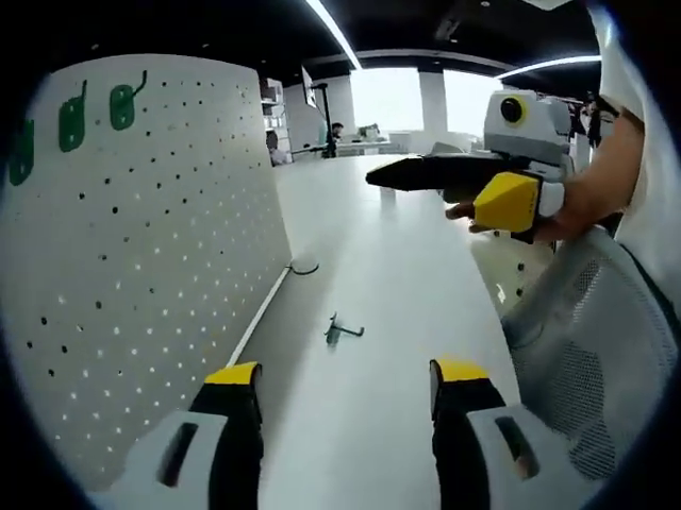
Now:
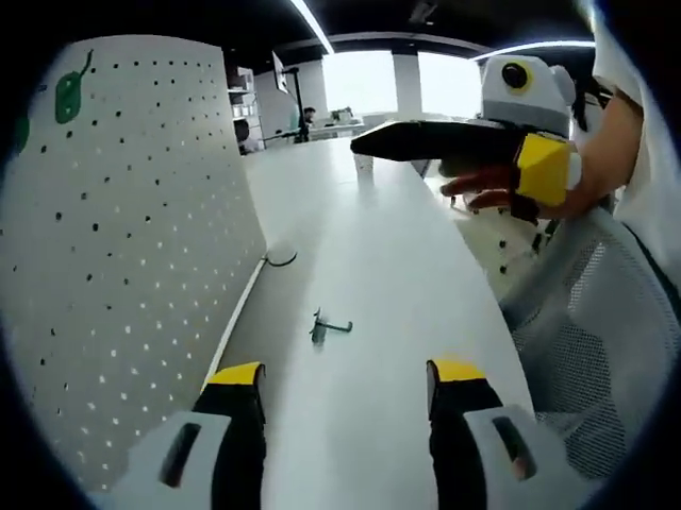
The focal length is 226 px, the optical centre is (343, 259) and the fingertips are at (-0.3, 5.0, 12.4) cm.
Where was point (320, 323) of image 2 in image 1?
[335, 326]
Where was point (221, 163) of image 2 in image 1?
[256, 177]
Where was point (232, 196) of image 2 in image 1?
[264, 207]
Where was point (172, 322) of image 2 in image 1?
[192, 328]
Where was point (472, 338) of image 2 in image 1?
[473, 349]
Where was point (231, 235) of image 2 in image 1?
[261, 243]
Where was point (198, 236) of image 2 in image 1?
[233, 242]
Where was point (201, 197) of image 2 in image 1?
[235, 206]
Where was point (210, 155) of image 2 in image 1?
[246, 170]
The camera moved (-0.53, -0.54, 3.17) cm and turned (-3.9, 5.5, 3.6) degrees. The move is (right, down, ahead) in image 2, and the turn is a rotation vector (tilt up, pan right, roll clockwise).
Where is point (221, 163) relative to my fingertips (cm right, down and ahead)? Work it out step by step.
Same point in image 1: (256, 177)
Lens distortion: too large to triangulate
Depth by eye ≈ 24.5 cm
Right of the camera ≈ -16.0 cm
Down from the camera ≈ -12.7 cm
From the fingertips = (right, down, depth) - fingertips = (-16.0, -12.7, 24.5) - (-0.3, 5.0, 12.4) = (-15.7, -17.7, 12.1) cm
Between the fingers? no
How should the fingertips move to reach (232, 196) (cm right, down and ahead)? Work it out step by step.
Same point in image 1: (264, 207)
Lens distortion: too large to triangulate
Depth by eye ≈ 27.9 cm
Right of the camera ≈ -15.5 cm
Down from the camera ≈ -8.9 cm
From the fingertips = (right, down, depth) - fingertips = (-15.5, -8.9, 27.9) - (-0.3, 5.0, 12.4) = (-15.2, -13.9, 15.5) cm
Between the fingers? no
